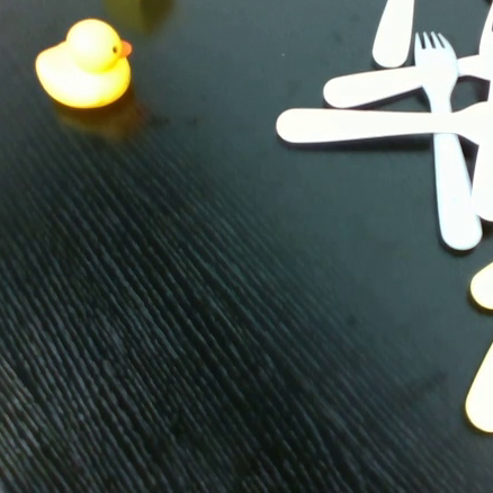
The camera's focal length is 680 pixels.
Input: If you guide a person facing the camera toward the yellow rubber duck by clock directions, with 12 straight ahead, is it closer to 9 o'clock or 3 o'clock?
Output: 3 o'clock
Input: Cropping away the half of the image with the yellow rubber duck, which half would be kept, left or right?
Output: right
